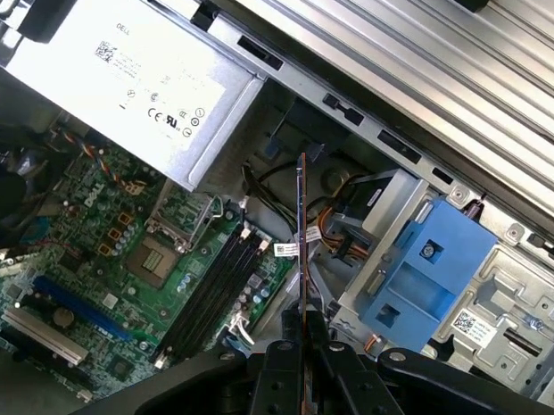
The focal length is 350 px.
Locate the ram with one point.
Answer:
(302, 245)

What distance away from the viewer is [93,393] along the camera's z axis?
352 mm

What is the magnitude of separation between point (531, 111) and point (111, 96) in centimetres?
38.4

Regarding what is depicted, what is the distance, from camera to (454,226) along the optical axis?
0.636ft

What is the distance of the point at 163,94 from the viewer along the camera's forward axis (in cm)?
20.3

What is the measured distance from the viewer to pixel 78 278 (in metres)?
0.349

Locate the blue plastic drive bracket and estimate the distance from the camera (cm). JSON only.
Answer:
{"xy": [418, 263], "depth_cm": 19.4}

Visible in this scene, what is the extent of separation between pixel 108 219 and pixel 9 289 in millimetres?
124

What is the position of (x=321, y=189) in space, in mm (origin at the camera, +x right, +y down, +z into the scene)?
(45, -18, 357)

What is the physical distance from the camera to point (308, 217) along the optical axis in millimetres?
341

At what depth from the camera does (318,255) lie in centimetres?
35.1

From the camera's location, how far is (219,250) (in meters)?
0.347

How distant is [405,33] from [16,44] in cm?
32.4

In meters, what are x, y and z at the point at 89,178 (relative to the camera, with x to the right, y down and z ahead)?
(-0.184, -0.028, 0.346)

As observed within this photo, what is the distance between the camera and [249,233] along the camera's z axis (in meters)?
0.334

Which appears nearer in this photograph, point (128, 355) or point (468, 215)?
point (468, 215)

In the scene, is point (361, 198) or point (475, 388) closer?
point (475, 388)

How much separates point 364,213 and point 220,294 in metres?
0.187
